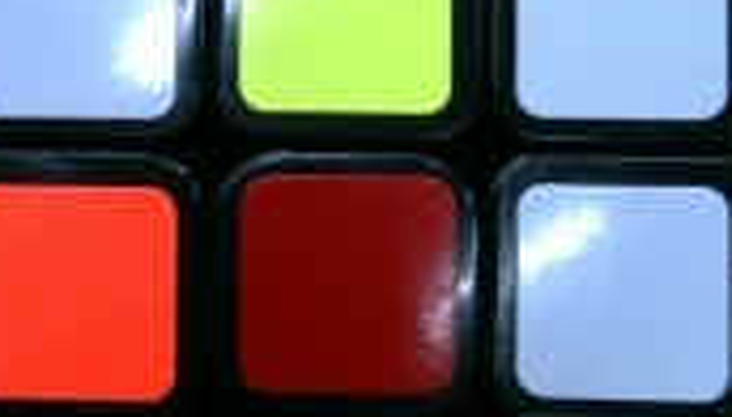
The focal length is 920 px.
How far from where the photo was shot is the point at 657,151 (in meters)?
0.07

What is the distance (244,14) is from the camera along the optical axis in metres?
0.07

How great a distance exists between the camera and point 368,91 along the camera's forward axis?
0.236 ft

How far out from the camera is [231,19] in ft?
0.23

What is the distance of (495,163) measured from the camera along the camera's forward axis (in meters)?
0.07

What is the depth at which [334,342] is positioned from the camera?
71mm

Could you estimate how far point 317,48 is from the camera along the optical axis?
72mm

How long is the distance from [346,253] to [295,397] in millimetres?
12

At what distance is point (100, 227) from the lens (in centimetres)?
6.9

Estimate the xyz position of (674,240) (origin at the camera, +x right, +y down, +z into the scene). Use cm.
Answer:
(2.3, 0.3, 7.5)

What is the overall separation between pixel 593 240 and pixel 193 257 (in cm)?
3.0

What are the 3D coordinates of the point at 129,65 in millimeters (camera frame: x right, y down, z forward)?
(-18, -11, 70)

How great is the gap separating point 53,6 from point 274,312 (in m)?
0.03

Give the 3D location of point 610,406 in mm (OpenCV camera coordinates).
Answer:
(18, 15, 73)

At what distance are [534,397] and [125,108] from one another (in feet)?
0.12

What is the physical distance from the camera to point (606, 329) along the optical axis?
0.241 feet

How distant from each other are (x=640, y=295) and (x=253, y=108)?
32 mm
